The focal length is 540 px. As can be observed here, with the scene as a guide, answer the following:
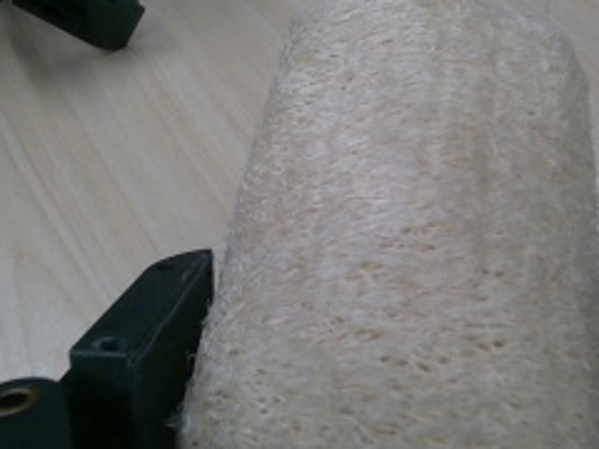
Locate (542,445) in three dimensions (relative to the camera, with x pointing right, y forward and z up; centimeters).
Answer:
(2.2, 4.7, -2.0)

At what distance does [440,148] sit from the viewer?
61 mm

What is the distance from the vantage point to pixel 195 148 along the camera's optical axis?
190 millimetres

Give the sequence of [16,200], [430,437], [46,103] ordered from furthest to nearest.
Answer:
[46,103], [16,200], [430,437]

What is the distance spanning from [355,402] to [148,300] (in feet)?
0.121

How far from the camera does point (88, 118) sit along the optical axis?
205 millimetres

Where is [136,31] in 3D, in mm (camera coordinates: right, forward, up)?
(-66, 228, 79)

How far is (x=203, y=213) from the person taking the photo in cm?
17.5

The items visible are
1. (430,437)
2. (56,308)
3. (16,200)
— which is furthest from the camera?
(16,200)

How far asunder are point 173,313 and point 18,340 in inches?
4.35

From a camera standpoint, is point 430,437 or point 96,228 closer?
point 430,437

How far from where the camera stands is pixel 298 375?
0.178 ft

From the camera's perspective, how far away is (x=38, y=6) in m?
0.200

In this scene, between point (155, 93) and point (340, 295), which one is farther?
point (155, 93)

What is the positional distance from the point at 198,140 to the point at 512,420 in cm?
16.0

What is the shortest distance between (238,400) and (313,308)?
0.040ft

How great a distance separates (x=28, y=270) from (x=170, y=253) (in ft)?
0.148

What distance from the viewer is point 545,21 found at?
20.0 centimetres

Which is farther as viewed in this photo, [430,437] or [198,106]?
[198,106]

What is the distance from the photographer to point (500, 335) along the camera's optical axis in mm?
52

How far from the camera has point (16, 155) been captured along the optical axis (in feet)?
0.657

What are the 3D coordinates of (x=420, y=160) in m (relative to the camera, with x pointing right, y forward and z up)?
(0.014, 0.061, 0.007)
